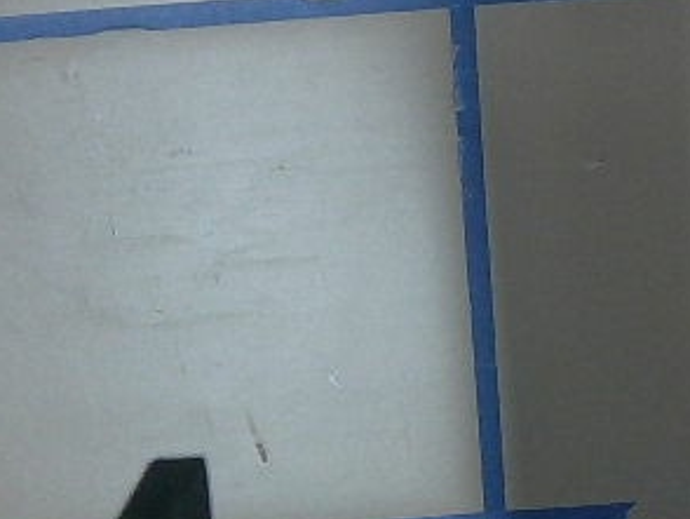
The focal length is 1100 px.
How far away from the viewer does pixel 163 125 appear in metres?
0.452

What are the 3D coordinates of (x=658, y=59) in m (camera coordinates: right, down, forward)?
(0.125, -0.080, 0.426)

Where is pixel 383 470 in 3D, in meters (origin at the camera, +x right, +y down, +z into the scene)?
(0.018, 0.094, 0.497)

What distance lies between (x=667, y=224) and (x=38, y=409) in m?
0.283

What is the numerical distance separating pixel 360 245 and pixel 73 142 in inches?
4.85

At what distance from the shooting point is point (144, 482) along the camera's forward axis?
139 millimetres

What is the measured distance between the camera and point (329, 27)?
433mm

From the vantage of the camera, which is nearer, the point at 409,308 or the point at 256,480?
the point at 409,308

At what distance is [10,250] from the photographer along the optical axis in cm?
47.5

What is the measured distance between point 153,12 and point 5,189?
97 mm

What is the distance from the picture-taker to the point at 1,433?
19.86 inches

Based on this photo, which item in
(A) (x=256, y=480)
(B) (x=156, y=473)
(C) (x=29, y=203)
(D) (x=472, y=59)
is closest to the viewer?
(B) (x=156, y=473)

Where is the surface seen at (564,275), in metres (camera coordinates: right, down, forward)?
(0.093, 0.007, 0.460)

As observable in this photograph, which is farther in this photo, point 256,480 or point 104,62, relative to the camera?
point 256,480

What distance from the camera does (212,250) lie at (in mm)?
468

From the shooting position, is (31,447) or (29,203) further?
(31,447)

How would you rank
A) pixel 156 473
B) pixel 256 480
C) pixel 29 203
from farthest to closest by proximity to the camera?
pixel 256 480, pixel 29 203, pixel 156 473

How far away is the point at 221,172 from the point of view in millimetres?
456

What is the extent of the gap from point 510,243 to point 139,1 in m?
0.178

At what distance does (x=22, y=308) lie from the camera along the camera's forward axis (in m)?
0.484

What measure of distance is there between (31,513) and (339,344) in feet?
0.534

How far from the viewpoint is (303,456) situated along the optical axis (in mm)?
498

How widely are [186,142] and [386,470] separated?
170 millimetres
